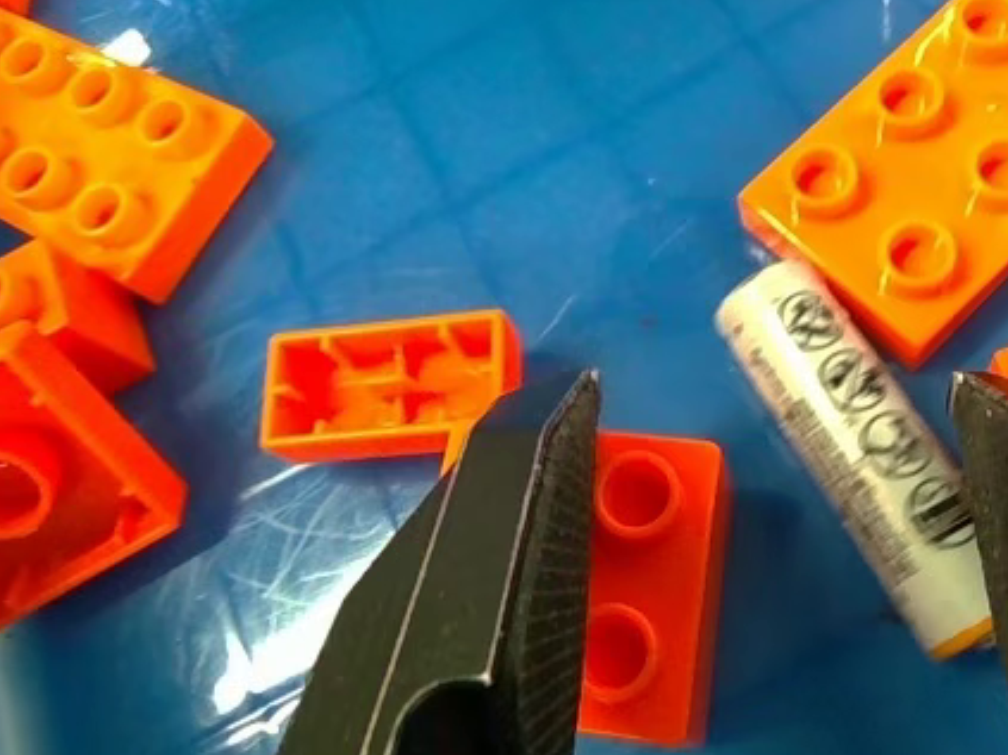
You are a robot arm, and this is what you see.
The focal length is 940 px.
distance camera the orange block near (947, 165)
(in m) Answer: About 0.122 m from the camera.
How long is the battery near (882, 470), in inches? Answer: I make the battery near (882, 470) about 1.9 in.
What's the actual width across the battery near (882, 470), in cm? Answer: It measures about 1.4 cm.
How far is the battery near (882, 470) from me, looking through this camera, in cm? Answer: That's 10.6 cm.
